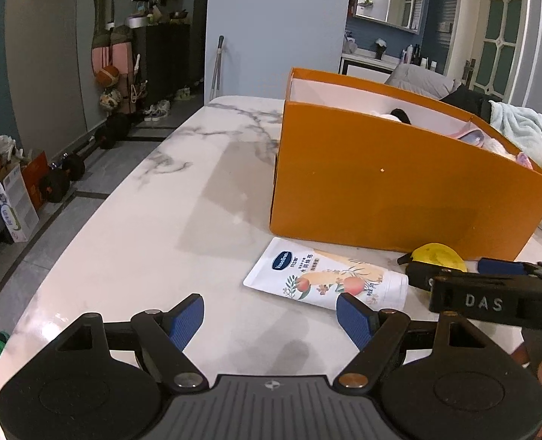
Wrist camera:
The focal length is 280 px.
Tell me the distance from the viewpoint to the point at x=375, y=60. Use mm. 1799 millimeters or so.
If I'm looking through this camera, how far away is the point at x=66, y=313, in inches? The depth is 6.4 inches.
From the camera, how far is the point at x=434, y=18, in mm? Estimated at 1603 millimeters.
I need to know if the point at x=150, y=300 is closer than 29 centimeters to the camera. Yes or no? yes
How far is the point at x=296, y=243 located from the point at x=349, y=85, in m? 0.246 meters
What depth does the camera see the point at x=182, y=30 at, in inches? Approximately 110.2 inches.
